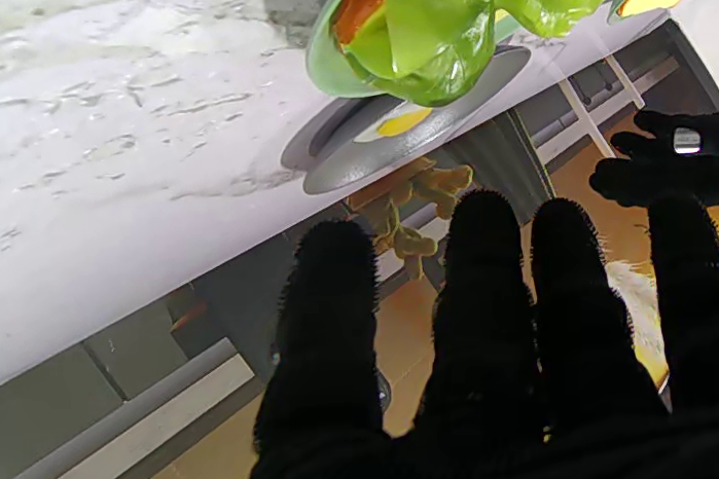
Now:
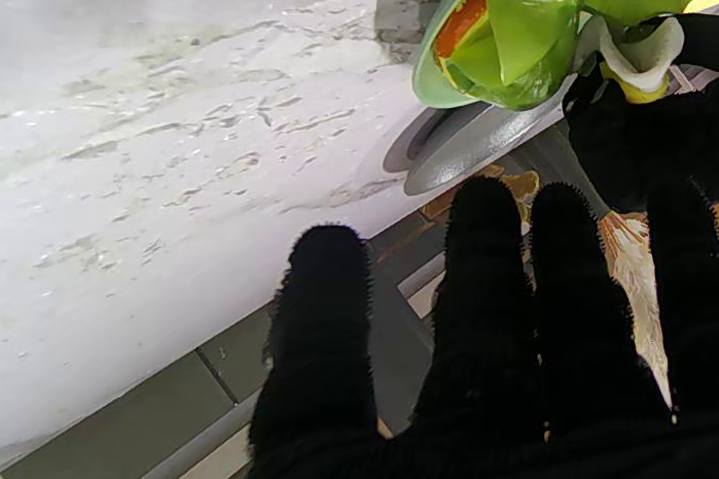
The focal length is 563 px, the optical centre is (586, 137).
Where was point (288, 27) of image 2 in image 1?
[156, 1]
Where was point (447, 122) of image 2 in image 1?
[362, 113]
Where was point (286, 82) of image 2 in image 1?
[160, 61]
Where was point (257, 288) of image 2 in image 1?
[152, 279]
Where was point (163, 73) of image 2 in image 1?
[1, 44]
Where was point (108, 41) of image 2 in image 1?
out of view
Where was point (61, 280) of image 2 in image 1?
out of view
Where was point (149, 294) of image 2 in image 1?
[13, 283]
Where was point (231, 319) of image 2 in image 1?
[123, 310]
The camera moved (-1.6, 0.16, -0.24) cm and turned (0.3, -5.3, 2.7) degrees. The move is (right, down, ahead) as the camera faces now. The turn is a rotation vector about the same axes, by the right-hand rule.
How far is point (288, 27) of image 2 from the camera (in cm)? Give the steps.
In image 1: (156, 1)
Lens distortion: small
With the camera's turn undone = (156, 1) rotated by (-0.3, 5.3, -2.7) degrees = (228, 30)
Parallax in x = 228 − 288 = -60 px
Pixels from centre = 228 − 586 = -358 px
Depth = (focal length × move right − pixels from centre × move ahead) / parallax = (563 × (-1.6) − (-358) × (-0.24)) / (-60) = (-900.8 − 85.92) / (-60) = -986.72 / (-60) = 16.4 cm
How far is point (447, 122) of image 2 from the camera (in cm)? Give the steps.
In image 1: (362, 113)
Lens distortion: small
With the camera's turn undone = (362, 113) rotated by (-0.3, 5.3, -2.7) degrees = (420, 126)
Parallax in x = 420 − 447 = -27 px
Pixels from centre = 420 − 586 = -166 px
Depth = (focal length × move right − pixels from centre × move ahead) / parallax = (563 × (-1.6) − (-166) × (-0.24)) / (-27) = (-900.8 − 39.84) / (-27) = -940.64 / (-27) = 34.8 cm
